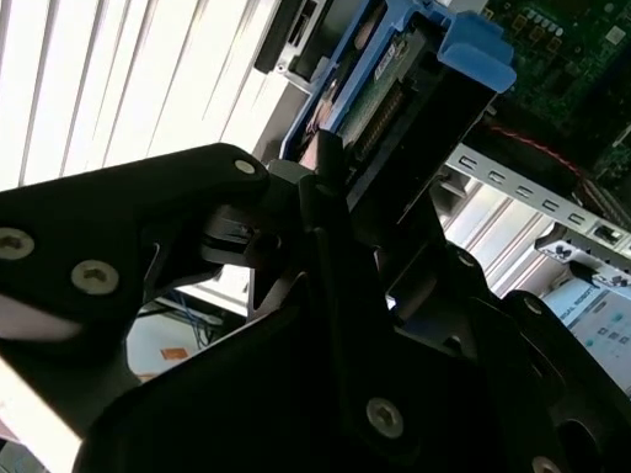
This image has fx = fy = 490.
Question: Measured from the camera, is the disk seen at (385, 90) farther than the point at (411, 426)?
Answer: yes

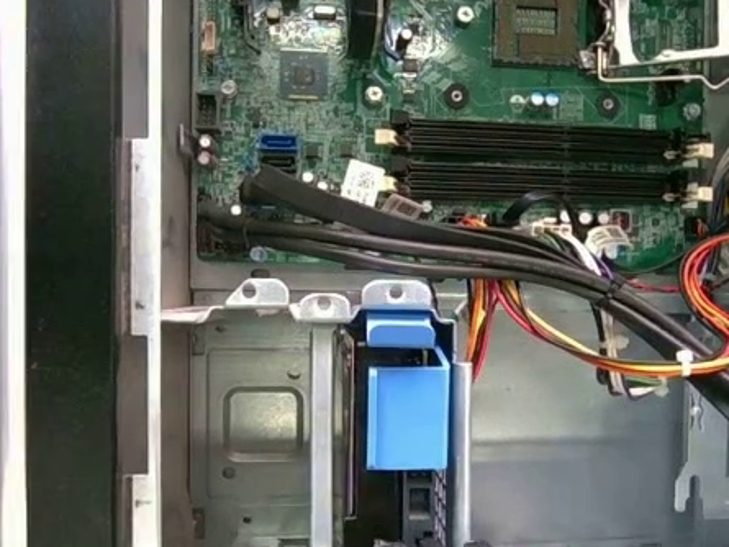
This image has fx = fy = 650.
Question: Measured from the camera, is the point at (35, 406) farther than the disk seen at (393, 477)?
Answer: no

